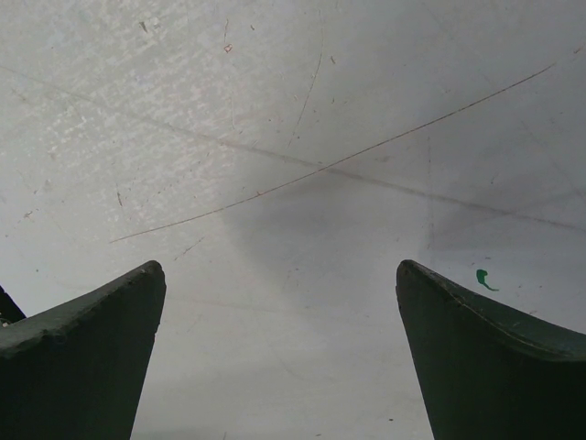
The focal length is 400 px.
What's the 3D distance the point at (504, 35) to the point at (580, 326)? Approximately 0.119 m.
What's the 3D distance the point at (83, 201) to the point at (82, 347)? Approximately 0.115 m.
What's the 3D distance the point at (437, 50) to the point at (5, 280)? Approximately 0.252 m.
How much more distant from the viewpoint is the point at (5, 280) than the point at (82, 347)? Approximately 0.135 m.
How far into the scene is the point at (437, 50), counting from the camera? Approximately 0.126 m.
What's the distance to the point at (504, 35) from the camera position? Approximately 0.121 m.
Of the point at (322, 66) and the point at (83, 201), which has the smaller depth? The point at (322, 66).
